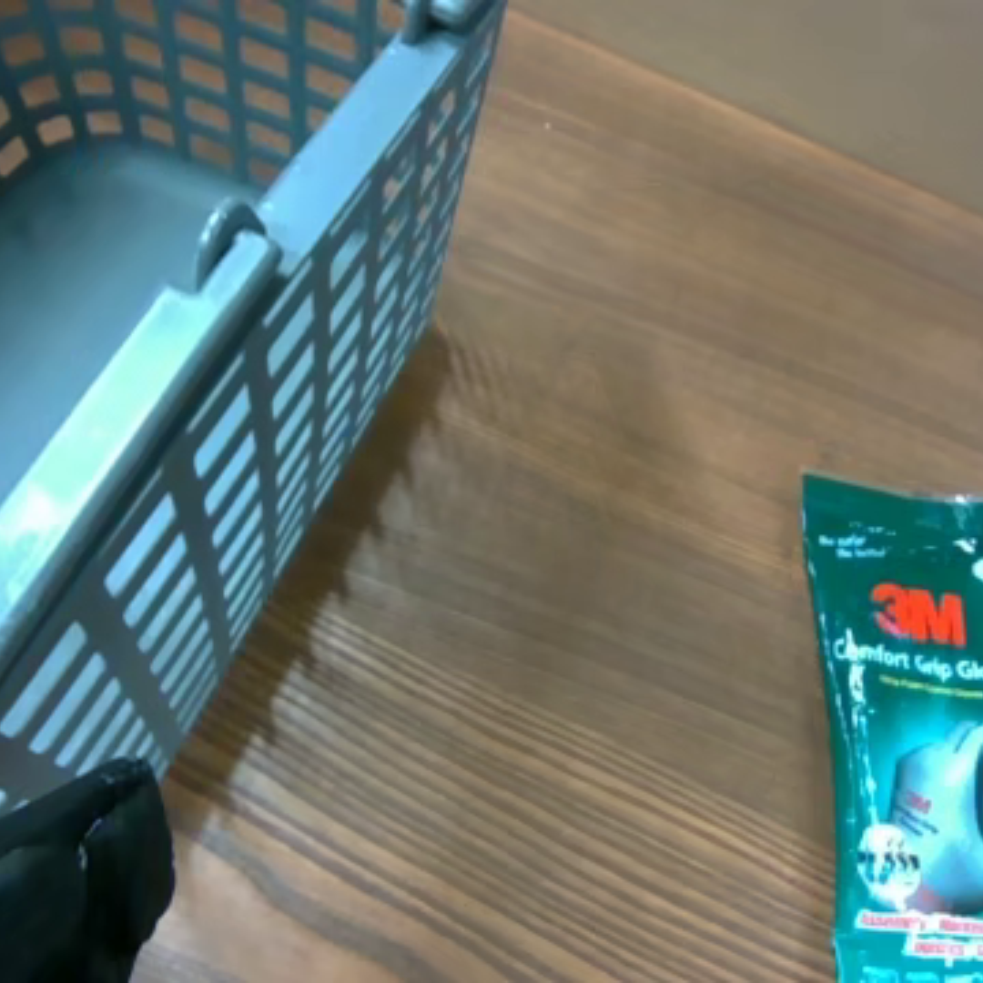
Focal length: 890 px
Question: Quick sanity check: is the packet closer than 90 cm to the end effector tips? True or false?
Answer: True.

